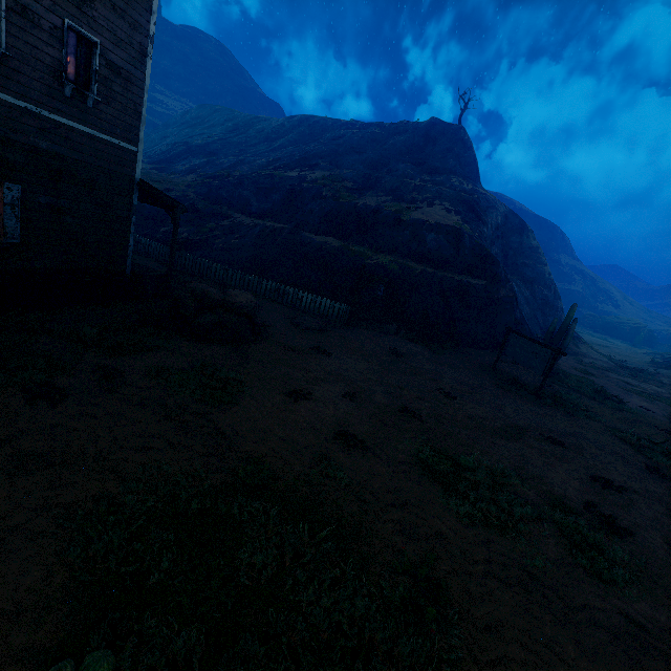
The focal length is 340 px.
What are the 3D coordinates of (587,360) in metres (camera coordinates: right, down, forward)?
(21.95, 2.14, 29.20)

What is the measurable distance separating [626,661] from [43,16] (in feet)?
50.9

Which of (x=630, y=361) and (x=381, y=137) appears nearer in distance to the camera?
(x=630, y=361)

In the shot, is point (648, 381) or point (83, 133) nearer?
point (83, 133)

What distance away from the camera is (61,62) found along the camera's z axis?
26.5 feet

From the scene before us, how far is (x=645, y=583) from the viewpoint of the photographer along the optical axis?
556 cm

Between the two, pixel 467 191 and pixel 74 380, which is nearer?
pixel 74 380

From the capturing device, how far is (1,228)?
26.2 ft

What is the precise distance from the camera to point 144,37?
9.66 metres

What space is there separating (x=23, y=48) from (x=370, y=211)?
19.9m

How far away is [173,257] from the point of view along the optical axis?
13.2 meters

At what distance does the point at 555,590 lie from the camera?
16.2ft

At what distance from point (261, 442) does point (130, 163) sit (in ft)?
32.3

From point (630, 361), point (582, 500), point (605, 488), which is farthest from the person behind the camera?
point (630, 361)

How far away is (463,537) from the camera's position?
5.49 metres

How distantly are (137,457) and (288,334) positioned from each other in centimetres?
830

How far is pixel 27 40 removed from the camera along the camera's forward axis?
7.40 m

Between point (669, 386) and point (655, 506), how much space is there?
27150mm

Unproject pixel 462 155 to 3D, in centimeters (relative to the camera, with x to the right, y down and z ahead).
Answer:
(1495, -2110, 3938)

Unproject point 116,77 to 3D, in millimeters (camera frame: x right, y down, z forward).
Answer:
(-6078, -7186, 9328)

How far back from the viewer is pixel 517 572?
507cm

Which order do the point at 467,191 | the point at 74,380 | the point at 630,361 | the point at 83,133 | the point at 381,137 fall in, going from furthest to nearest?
1. the point at 381,137
2. the point at 630,361
3. the point at 467,191
4. the point at 83,133
5. the point at 74,380

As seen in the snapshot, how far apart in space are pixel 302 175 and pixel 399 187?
920cm
